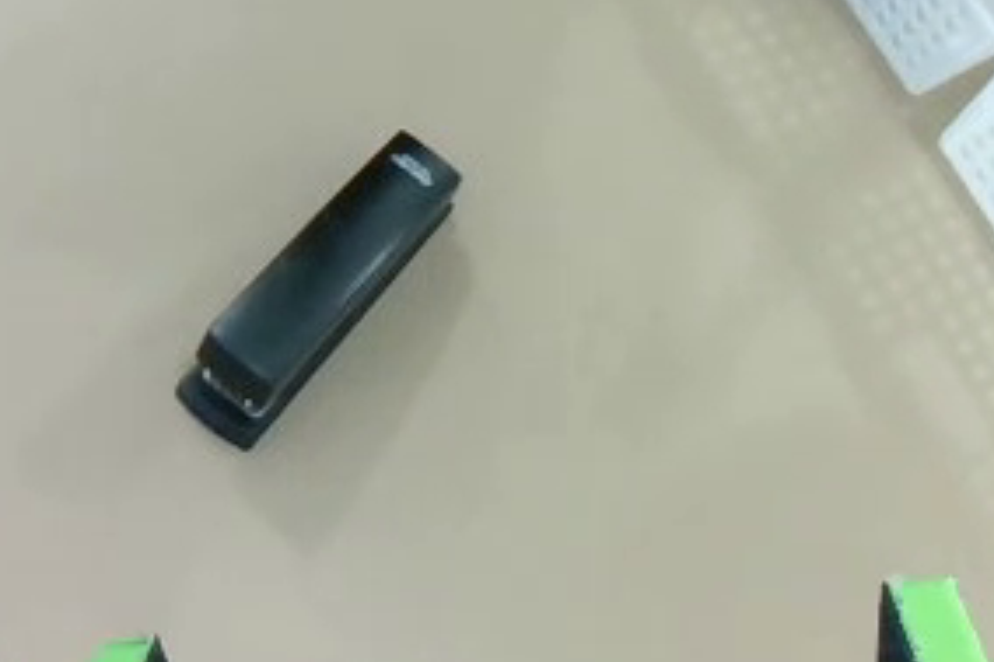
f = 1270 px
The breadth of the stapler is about 35 millimetres.
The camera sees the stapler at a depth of 394 millimetres.
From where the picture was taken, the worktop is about 439 millimetres away.
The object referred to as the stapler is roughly 120 millimetres long.
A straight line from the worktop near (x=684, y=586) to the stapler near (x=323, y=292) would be 170 millimetres long.
